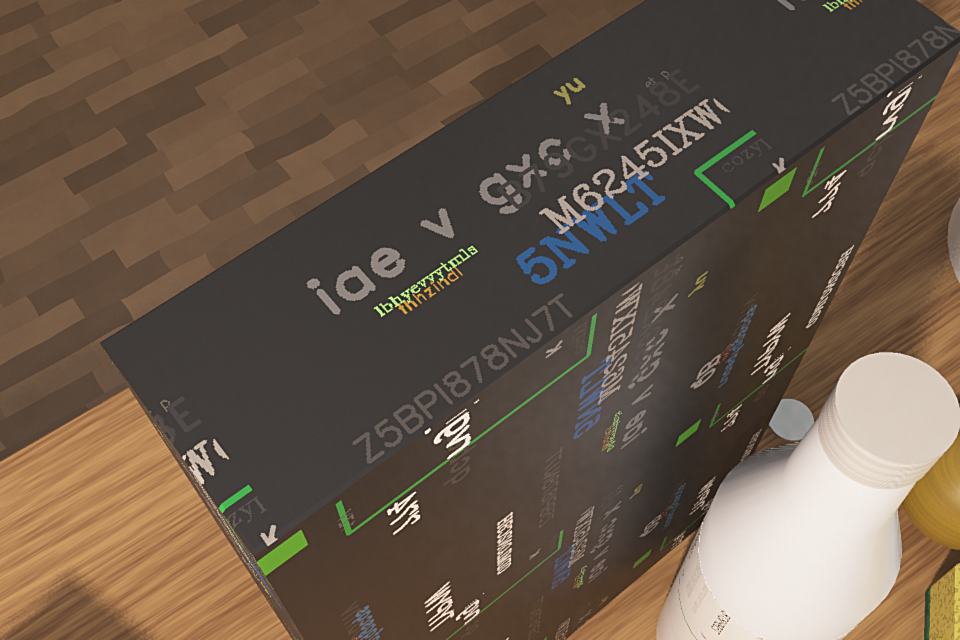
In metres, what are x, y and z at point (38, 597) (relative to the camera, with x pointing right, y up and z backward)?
(-0.193, -0.122, -0.483)

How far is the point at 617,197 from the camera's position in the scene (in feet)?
0.74

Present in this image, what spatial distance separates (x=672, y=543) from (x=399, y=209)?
29.7 centimetres

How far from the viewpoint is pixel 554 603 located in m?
0.40

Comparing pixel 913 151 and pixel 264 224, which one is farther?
pixel 264 224

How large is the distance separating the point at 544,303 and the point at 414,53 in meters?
1.29

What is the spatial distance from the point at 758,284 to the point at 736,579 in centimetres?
10.9

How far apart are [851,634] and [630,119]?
320 millimetres

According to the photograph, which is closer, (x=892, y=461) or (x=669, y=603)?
(x=892, y=461)

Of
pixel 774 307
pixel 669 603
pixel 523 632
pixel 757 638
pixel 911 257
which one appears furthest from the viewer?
pixel 911 257

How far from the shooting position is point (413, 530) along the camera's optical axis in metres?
0.23

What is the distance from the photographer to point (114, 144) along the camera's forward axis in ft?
4.52

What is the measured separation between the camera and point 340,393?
20.3 cm

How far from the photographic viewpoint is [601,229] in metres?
0.22

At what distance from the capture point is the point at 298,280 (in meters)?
0.21

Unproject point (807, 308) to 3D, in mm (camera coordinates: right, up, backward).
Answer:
(98, 3, -331)

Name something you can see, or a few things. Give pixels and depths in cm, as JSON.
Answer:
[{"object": "coin", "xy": [791, 420], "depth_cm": 51.8}]

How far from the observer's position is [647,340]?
0.25m
